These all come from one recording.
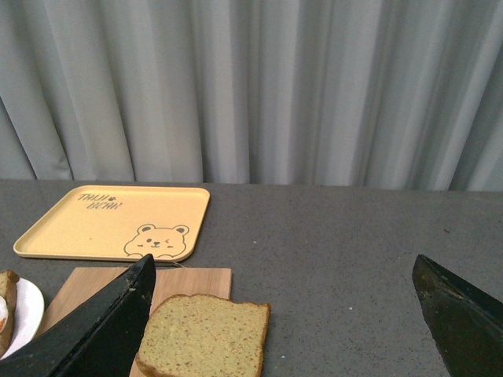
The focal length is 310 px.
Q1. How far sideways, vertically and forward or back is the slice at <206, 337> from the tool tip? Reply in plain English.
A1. 6.2 cm to the left, 26.0 cm down and 15.5 cm forward from the fingertips.

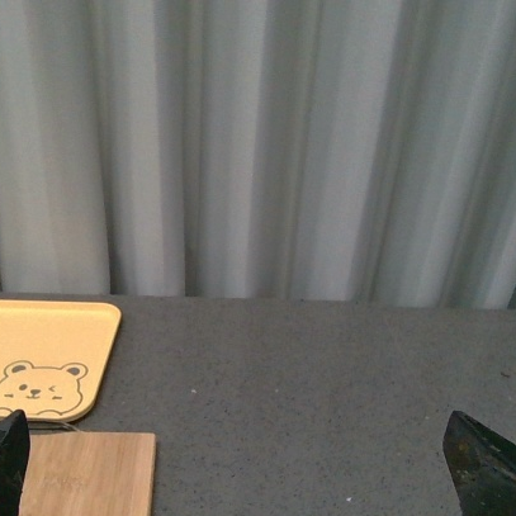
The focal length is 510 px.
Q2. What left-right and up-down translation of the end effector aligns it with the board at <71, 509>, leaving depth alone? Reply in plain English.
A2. Roughly 9.8 cm to the left and 26.4 cm down.

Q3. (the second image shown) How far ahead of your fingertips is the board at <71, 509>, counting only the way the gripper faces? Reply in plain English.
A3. Roughly 18.9 cm ahead of the tips.

